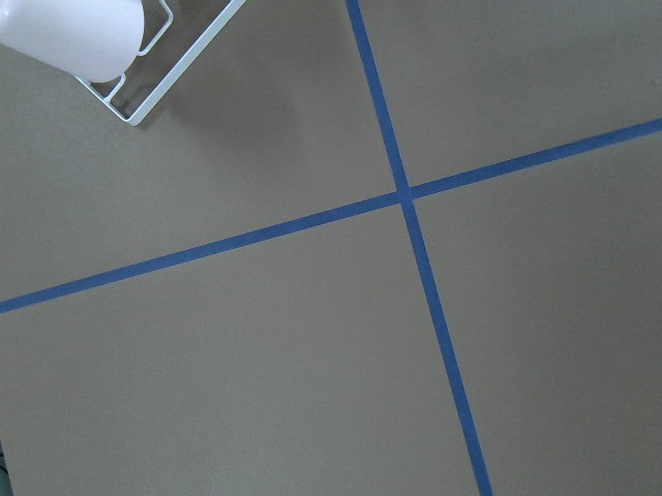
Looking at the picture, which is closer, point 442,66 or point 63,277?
point 442,66

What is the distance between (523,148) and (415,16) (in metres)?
0.136

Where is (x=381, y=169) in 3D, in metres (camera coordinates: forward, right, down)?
(0.384, 0.040, -0.065)

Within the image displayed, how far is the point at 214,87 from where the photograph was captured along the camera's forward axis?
0.399 metres

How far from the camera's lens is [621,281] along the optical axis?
0.363m

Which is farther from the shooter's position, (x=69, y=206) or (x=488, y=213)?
(x=69, y=206)

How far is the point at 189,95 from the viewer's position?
402mm

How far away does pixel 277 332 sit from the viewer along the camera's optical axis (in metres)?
0.391

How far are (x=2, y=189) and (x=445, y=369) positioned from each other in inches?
16.00

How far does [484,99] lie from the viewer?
0.376 metres

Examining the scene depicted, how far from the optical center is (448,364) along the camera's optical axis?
37.6 cm

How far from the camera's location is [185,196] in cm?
40.1

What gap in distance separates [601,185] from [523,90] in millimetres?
94

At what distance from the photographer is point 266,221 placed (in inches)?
15.49

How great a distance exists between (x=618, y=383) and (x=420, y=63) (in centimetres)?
28.9

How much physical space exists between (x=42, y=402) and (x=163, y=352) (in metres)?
0.119

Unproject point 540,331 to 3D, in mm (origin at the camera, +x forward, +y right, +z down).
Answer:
(369, 160, 62)

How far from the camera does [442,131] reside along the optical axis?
0.379 metres

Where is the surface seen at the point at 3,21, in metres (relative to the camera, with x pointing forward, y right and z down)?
(0.256, -0.176, -0.123)

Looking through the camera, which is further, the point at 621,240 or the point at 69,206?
the point at 69,206

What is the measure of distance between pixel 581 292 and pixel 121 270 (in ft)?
1.215
